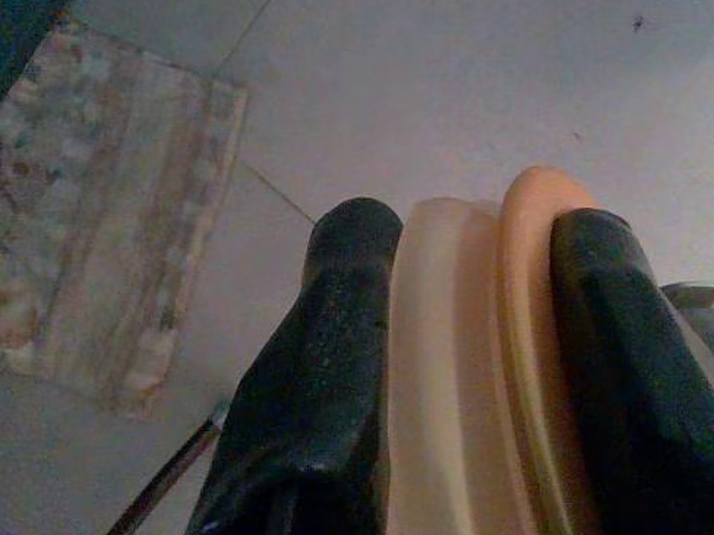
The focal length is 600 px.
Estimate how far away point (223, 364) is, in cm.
71.5
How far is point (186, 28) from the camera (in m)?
0.68
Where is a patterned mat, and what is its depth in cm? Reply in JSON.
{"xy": [85, 199], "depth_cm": 70.8}
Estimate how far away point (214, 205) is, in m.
0.69
